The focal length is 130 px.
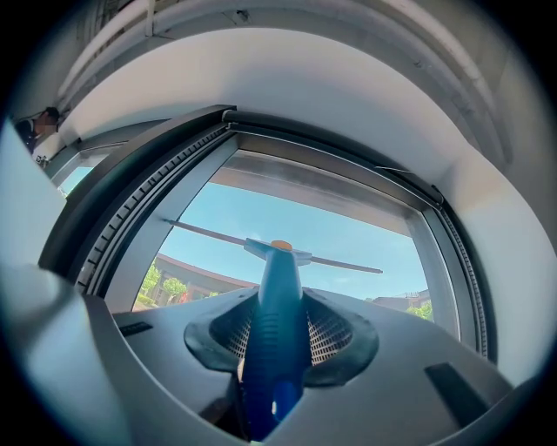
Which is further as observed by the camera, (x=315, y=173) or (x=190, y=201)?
(x=315, y=173)

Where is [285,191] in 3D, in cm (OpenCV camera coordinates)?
(1.5, -11.1, 42.8)

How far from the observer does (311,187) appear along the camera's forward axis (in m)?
0.45

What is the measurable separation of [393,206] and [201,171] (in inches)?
25.88

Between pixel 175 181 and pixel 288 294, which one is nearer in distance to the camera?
pixel 288 294

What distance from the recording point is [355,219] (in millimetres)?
423

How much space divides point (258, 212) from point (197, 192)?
19.3 cm

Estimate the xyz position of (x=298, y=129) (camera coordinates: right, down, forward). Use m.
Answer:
(0.042, -0.228, 0.271)

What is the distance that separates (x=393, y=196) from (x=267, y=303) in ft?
1.80

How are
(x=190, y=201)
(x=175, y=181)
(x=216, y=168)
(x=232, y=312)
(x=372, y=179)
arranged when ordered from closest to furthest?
1. (x=232, y=312)
2. (x=175, y=181)
3. (x=190, y=201)
4. (x=216, y=168)
5. (x=372, y=179)

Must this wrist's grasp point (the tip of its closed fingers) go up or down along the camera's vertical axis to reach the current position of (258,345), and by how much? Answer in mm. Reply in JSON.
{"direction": "down", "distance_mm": 26}

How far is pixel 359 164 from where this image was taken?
282 mm

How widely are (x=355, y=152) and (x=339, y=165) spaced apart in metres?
0.07

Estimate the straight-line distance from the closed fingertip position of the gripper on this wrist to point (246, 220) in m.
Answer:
0.29

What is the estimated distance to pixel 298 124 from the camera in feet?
0.90

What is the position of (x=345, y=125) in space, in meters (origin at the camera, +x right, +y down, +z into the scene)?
(0.200, -0.309, 0.329)

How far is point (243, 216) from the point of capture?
14.70 inches

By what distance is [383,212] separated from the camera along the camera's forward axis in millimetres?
464

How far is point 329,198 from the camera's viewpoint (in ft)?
1.46

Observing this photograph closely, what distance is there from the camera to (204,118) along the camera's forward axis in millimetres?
213

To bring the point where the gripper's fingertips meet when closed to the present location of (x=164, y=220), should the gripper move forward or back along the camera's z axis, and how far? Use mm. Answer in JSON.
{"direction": "forward", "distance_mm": 45}

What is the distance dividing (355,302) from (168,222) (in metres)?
0.24

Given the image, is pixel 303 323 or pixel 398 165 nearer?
pixel 303 323

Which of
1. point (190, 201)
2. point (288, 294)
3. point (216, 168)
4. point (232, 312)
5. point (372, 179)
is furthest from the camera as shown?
point (372, 179)

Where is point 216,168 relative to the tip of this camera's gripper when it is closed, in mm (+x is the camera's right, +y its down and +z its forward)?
(-141, -180, 160)

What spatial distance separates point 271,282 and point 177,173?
0.20 m

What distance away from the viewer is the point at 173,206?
0.16 metres
